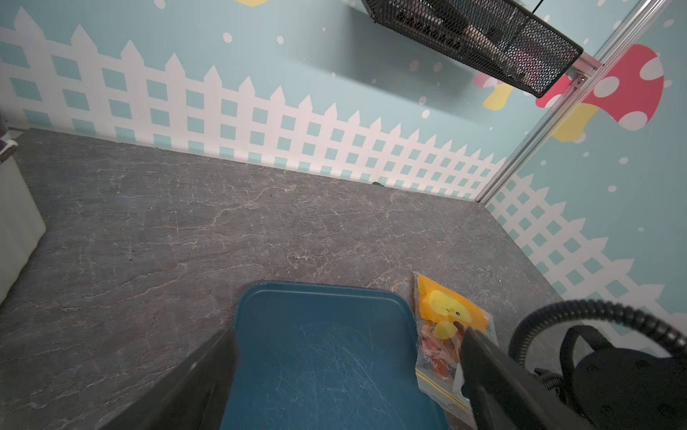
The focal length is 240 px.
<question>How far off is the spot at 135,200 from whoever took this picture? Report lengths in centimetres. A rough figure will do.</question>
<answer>37 centimetres.</answer>
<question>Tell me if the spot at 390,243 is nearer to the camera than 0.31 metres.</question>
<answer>No.</answer>
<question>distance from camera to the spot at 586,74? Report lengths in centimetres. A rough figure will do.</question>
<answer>62 centimetres.</answer>
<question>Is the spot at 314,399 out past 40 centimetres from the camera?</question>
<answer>No.</answer>
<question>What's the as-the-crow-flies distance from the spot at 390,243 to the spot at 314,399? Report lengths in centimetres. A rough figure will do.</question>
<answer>31 centimetres.</answer>
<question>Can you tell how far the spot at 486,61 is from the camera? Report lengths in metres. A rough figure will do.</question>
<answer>0.39 metres.</answer>
